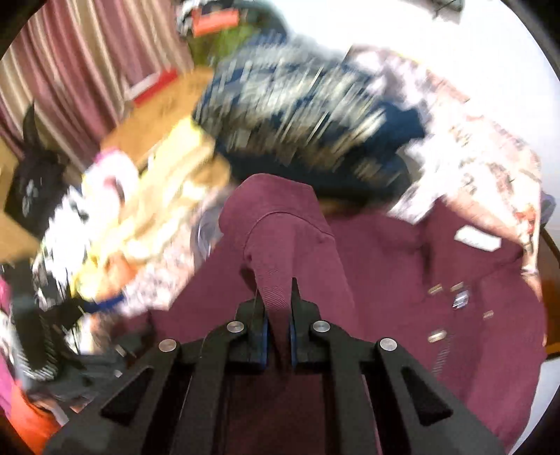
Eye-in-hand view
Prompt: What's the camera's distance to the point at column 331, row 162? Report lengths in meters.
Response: It's about 0.199 meters away.

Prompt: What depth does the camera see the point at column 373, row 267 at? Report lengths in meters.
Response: Close to 0.195 meters.

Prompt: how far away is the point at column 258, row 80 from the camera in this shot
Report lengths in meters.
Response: It's roughly 0.164 meters from the lens.

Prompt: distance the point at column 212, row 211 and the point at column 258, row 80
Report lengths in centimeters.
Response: approx 21.0 centimeters

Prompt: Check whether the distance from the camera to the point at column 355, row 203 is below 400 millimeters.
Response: yes

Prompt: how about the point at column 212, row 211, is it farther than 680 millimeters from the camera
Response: no

